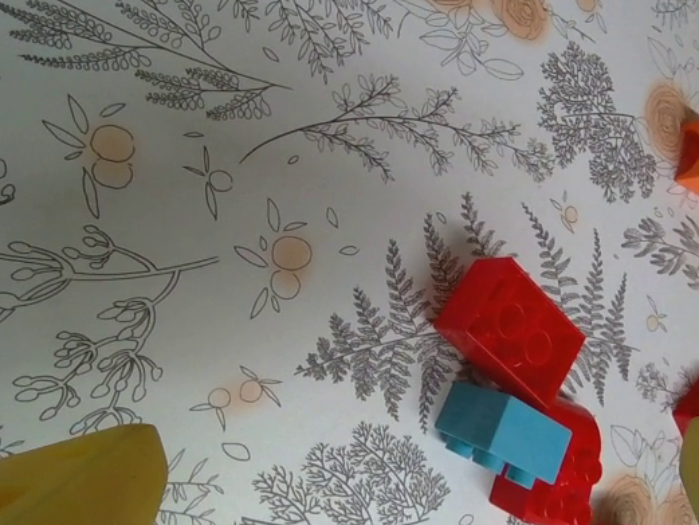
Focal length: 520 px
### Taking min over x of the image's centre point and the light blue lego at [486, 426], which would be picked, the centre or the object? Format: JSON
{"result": "the centre"}

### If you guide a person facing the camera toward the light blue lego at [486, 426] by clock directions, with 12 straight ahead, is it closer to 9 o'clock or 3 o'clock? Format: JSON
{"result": "9 o'clock"}

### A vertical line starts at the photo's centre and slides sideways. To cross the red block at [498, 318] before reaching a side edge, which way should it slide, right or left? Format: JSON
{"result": "right"}

